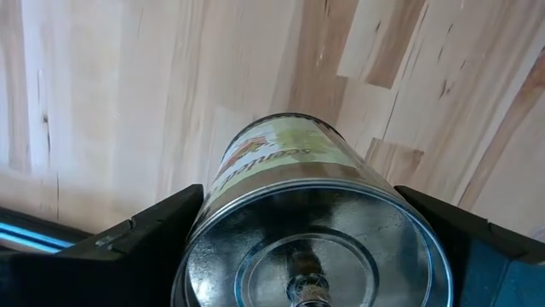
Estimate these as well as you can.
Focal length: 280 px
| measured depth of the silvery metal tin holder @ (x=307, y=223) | 76 mm |
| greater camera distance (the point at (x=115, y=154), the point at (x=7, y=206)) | The point at (x=7, y=206) |
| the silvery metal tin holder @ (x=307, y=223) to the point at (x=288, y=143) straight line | 32 mm |
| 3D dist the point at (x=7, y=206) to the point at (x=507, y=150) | 499 mm |
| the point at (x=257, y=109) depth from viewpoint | 234 mm |
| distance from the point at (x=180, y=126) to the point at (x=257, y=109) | 73 mm |
